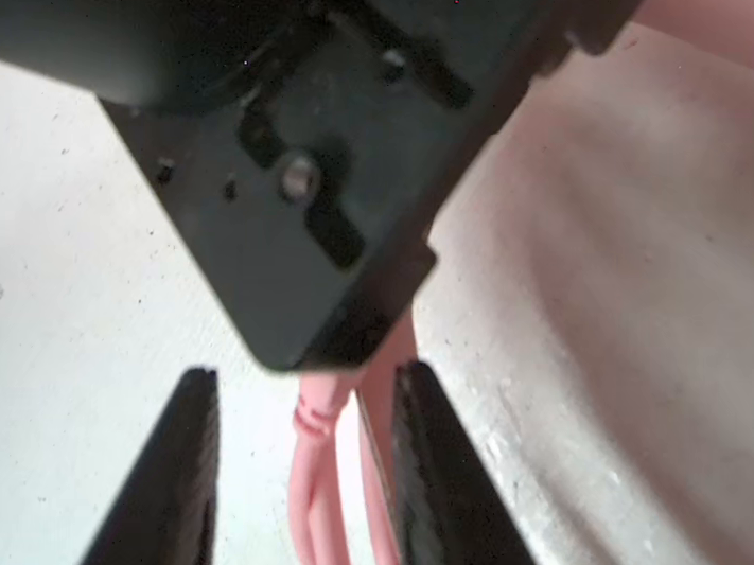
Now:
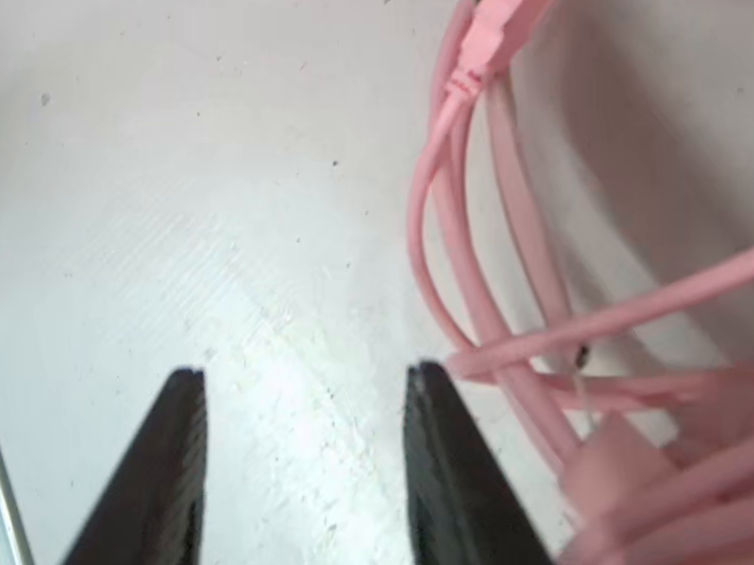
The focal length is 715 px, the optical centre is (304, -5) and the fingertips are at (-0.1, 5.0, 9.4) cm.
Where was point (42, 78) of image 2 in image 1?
out of view
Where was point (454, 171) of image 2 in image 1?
[329, 489]
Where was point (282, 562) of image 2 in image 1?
out of view
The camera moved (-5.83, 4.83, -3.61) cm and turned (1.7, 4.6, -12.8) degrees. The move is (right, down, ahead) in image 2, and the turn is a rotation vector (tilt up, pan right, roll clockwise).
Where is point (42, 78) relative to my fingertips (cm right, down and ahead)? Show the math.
Match in image 1: out of view, so can't triangulate
Depth: about 32.8 cm
Right of the camera: about -12.0 cm
Down from the camera: about 3.6 cm
From the fingertips = (right, down, depth) - fingertips = (-12.0, 3.6, 32.8) - (-0.1, 5.0, 9.4) = (-11.9, -1.4, 23.4) cm
Between the fingers? no
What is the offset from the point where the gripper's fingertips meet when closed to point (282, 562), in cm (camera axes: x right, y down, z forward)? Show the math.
Match in image 1: out of view, so can't triangulate
Depth: about 20.7 cm
Right of the camera: about -0.6 cm
Down from the camera: about 15.4 cm
From the fingertips = (right, down, depth) - fingertips = (-0.6, 15.4, 20.7) - (-0.1, 5.0, 9.4) = (-0.5, 10.4, 11.3) cm
Between the fingers? no
